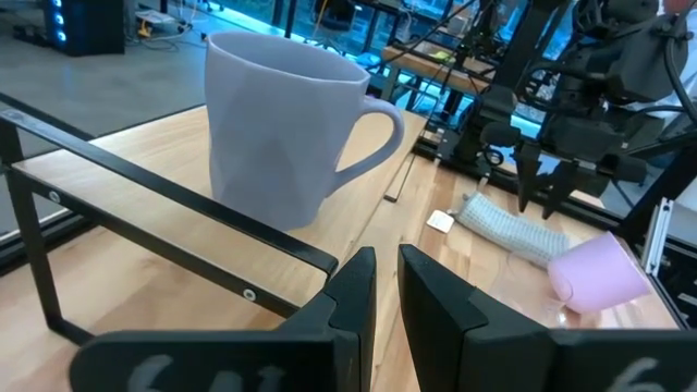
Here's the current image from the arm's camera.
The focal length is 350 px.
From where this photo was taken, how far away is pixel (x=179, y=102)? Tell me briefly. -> From the viewpoint of this photo, pixel (x=179, y=102) is 2672 mm away.
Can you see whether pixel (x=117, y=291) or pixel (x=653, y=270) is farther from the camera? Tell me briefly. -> Looking at pixel (x=117, y=291) and pixel (x=653, y=270), the one further back is pixel (x=653, y=270).
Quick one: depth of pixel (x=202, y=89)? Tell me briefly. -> The z-distance from the camera to pixel (x=202, y=89) is 3024 mm.
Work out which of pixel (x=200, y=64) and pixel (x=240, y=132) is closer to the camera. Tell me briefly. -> Between pixel (x=200, y=64) and pixel (x=240, y=132), the one closer to the camera is pixel (x=240, y=132).
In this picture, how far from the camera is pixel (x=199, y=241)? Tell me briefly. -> From the lens, pixel (x=199, y=241) is about 201 mm away.
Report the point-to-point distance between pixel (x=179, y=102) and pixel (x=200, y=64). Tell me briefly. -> In the real scene, pixel (x=179, y=102) and pixel (x=200, y=64) are separated by 1098 mm, point to point.
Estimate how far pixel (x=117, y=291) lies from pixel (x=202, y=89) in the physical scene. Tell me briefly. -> A straight line from pixel (x=202, y=89) to pixel (x=117, y=291) would be 3083 mm long.
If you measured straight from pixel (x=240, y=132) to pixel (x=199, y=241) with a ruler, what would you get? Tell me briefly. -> distance from pixel (x=240, y=132) to pixel (x=199, y=241) is roughly 68 mm
